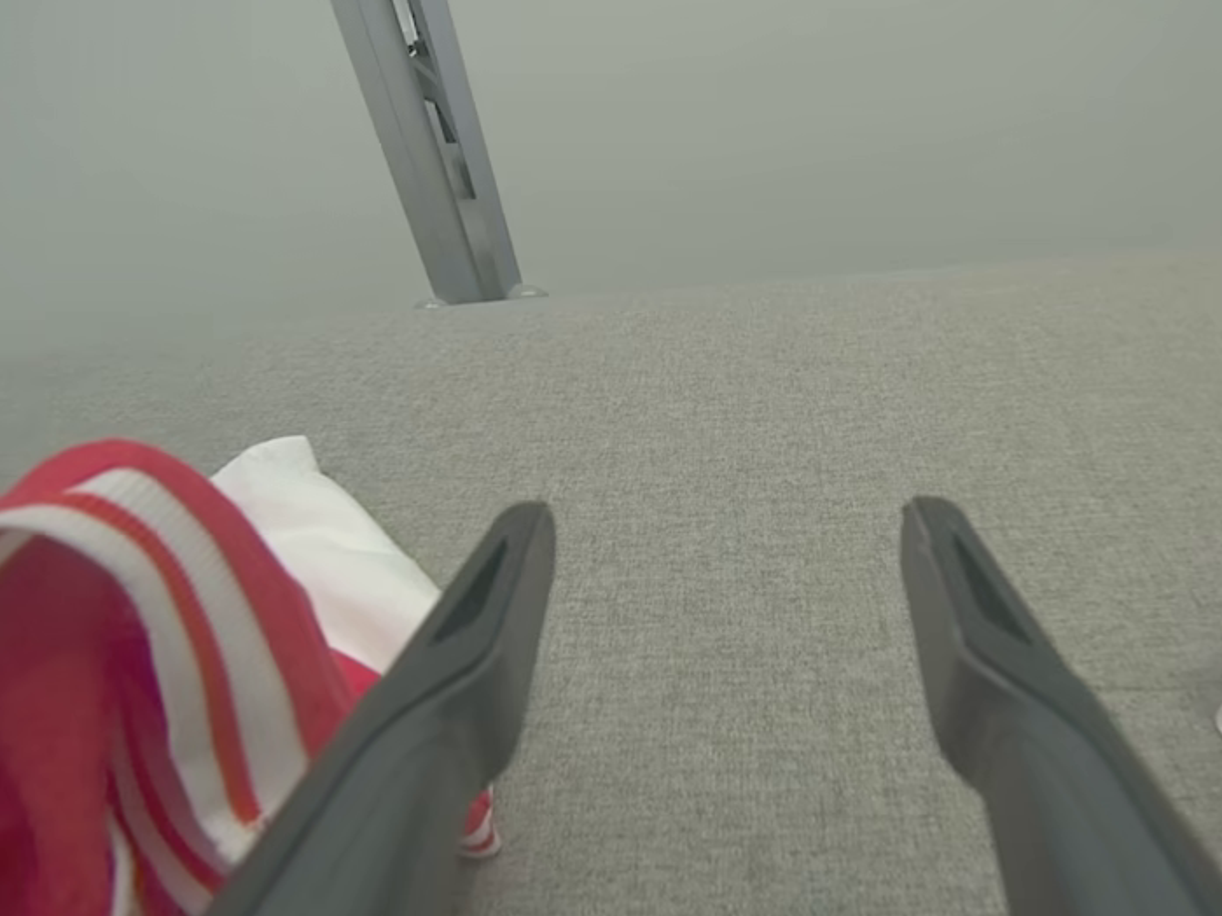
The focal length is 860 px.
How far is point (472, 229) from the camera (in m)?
0.670
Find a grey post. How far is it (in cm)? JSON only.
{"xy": [385, 14], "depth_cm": 57.4}
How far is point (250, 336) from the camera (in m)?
0.389
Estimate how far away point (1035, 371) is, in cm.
28.5
